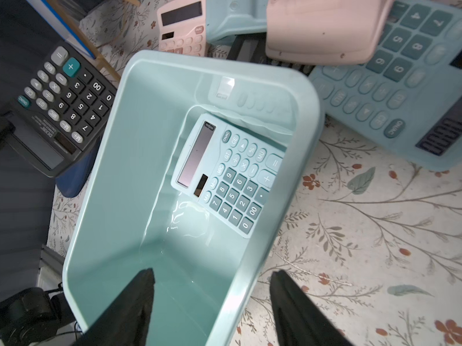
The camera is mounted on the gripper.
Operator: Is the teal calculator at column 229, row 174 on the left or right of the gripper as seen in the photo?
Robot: right
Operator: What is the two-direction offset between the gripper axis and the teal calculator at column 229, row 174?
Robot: 2.0 cm right and 4.0 cm down
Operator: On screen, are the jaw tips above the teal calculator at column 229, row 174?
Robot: no
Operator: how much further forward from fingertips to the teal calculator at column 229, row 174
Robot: about 18.1 cm
